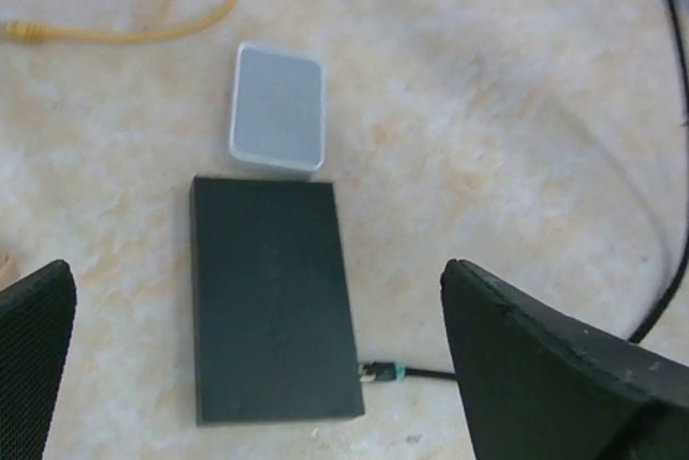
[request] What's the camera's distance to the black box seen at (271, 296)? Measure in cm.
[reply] 39.9 centimetres or so.
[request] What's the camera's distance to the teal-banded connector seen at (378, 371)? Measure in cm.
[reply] 40.2 centimetres or so.
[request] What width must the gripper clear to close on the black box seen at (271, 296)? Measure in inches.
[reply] Probably around 3.9 inches.
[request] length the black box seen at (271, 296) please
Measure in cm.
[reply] 15.4 centimetres or so.
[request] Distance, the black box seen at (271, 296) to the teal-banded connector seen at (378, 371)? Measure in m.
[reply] Somewhere around 0.083 metres.
